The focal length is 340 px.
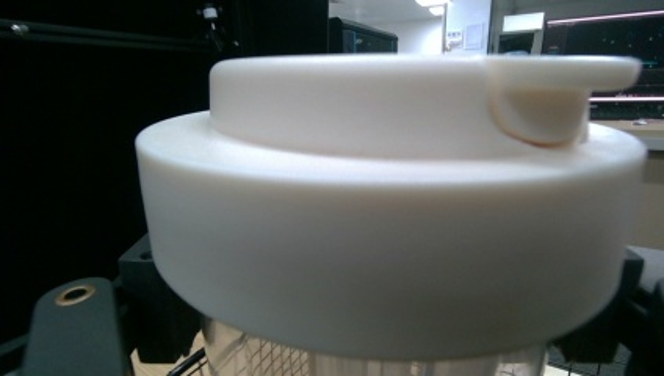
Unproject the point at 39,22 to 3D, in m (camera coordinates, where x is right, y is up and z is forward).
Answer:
(-0.680, 0.385, 0.790)

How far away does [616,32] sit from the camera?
1394mm

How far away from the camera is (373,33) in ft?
5.071

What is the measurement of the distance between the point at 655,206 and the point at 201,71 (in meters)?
1.620

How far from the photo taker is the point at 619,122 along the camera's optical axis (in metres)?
1.267

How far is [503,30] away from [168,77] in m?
3.986

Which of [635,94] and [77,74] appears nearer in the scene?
[77,74]

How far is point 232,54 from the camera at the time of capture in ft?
4.001

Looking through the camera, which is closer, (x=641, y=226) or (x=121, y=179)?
(x=121, y=179)

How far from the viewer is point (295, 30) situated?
120.5 centimetres

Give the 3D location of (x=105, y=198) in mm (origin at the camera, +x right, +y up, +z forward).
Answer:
(-651, -30, 976)

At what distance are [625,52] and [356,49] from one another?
43.64 inches

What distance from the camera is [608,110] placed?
140.1 centimetres

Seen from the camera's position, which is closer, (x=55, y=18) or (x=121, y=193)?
(x=55, y=18)

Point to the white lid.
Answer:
[392,195]

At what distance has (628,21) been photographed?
1372 mm

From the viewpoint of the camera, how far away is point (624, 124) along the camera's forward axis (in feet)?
4.055

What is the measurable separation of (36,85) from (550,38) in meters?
1.857
